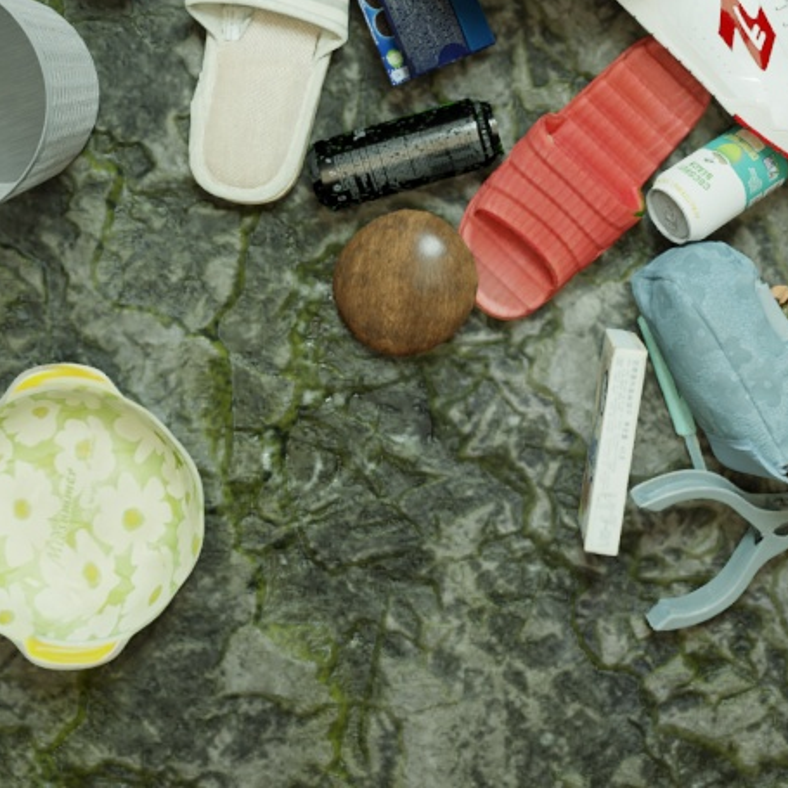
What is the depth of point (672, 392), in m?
1.188
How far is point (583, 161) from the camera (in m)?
1.124
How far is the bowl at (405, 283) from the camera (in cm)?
114.8
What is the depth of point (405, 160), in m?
1.116
